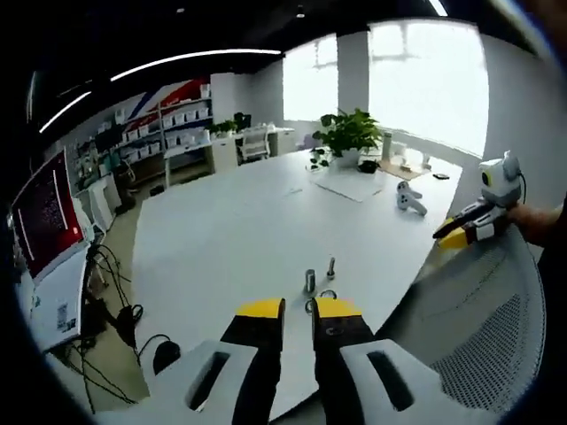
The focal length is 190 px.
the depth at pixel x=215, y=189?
35.2 in
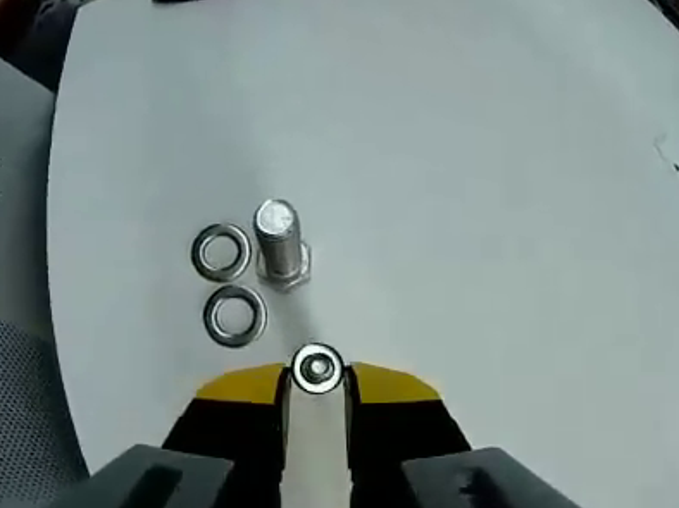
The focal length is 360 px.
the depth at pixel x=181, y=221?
8.3 in
